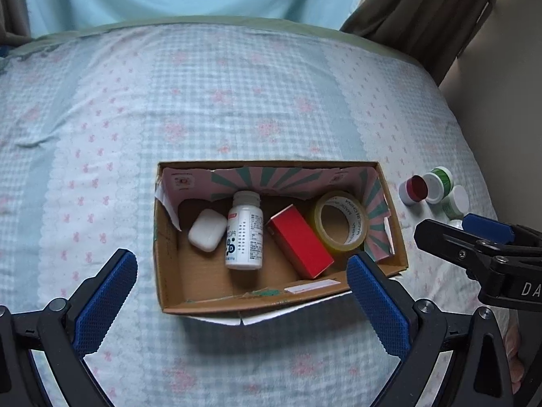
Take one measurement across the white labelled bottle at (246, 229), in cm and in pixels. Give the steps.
Physical size ≈ 4.6 cm
Edge pixels: (227, 229), (262, 230)
Apparent size = √((262 − 227)² + (230 − 229)²) = 35 px
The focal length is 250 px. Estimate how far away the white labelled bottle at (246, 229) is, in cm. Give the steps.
Depth = focal length × physical size / apparent size = 250 × 4.6 / 35 = 32.9 cm
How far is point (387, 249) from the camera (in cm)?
29.8
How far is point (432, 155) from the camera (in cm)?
47.8
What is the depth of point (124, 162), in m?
0.37
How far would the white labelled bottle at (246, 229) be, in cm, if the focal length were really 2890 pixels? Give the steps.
Depth = focal length × physical size / apparent size = 2890 × 4.6 / 35 = 379.8 cm
